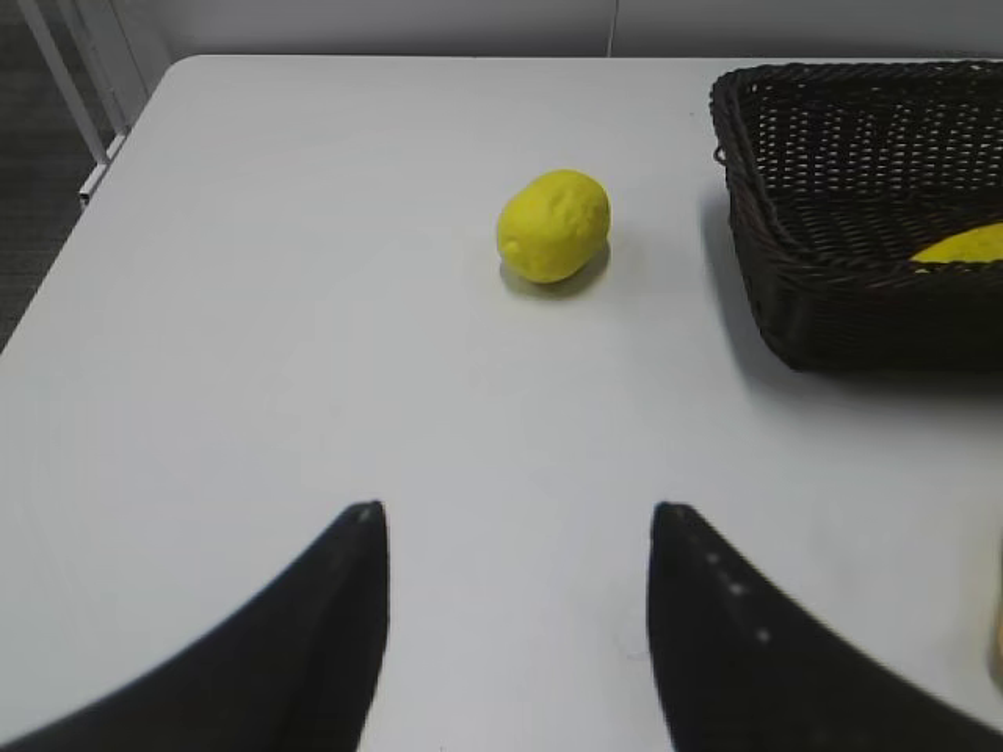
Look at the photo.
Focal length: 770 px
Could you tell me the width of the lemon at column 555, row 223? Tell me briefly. Close to 7 cm.
